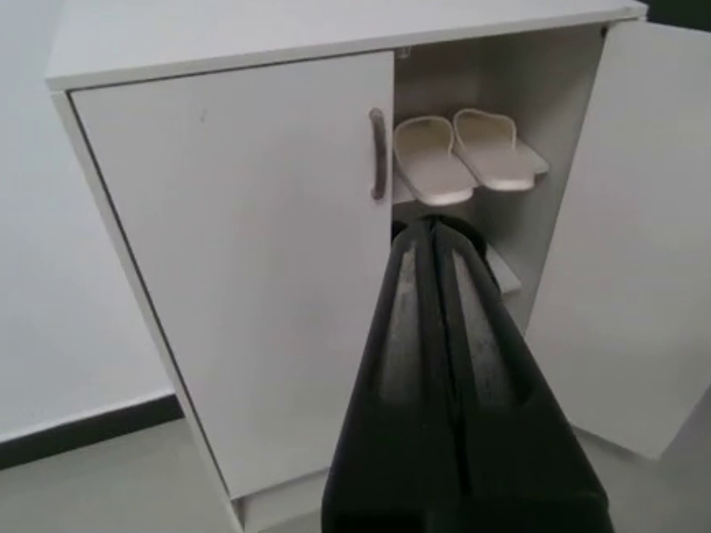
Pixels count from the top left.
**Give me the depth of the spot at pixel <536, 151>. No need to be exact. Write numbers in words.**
five hundred seventy-six millimetres

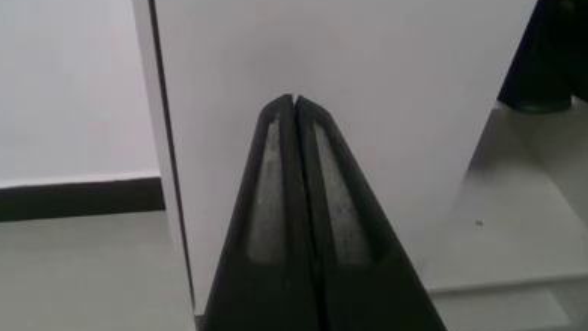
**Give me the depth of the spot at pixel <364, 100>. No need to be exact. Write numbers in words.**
two hundred eighty-nine millimetres

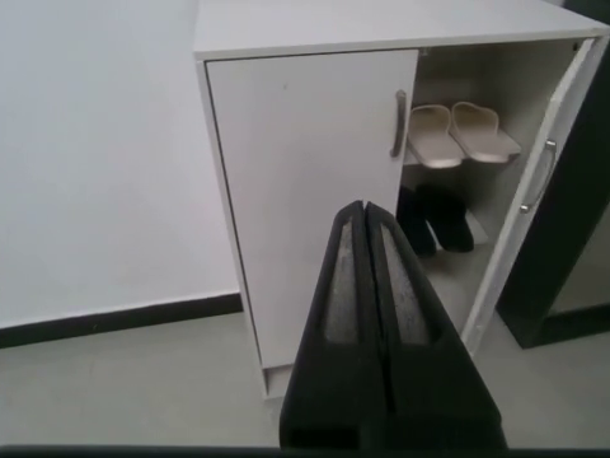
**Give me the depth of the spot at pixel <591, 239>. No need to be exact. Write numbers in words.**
six hundred forty-one millimetres

